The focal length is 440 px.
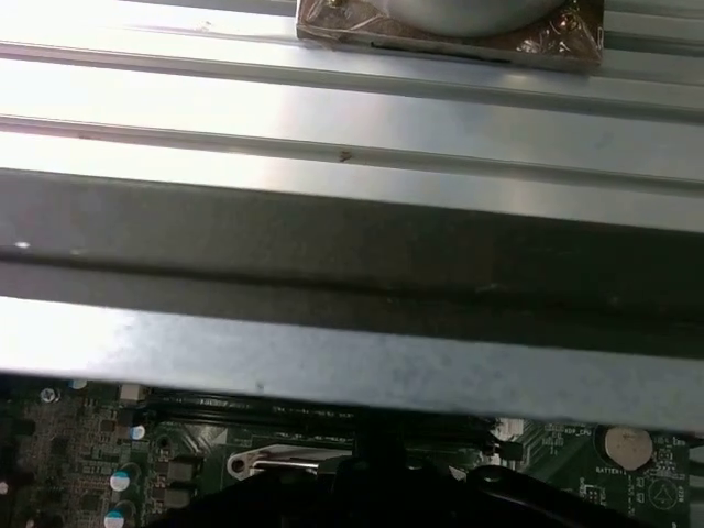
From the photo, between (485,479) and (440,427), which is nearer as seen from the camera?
(485,479)

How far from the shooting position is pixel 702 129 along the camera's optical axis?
0.228 meters

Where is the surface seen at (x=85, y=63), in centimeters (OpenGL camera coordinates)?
(-13.8, 10.7, -22.6)

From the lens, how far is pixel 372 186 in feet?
0.721

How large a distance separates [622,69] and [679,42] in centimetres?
3.6

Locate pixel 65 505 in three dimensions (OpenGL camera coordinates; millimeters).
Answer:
(-116, -97, -176)

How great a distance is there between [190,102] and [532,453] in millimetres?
232

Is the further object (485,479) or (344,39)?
(344,39)

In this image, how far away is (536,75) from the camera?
23.0 centimetres

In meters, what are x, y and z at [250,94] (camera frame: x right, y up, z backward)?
(-0.051, 0.091, -0.226)

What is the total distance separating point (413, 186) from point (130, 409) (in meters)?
0.160

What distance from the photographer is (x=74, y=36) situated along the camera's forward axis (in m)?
0.226

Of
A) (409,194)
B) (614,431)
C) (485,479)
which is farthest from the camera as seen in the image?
(409,194)

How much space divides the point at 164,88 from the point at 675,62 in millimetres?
273

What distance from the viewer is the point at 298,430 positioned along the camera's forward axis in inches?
7.15

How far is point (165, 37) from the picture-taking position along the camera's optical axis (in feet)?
0.747

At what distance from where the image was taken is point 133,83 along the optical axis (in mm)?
225

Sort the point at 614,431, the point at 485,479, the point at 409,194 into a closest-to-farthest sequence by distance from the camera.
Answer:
the point at 485,479 < the point at 614,431 < the point at 409,194

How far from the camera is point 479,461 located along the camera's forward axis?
181 mm

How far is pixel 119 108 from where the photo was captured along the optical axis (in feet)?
0.731

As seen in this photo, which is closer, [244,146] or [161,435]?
[161,435]

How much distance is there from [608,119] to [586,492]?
18.3 centimetres
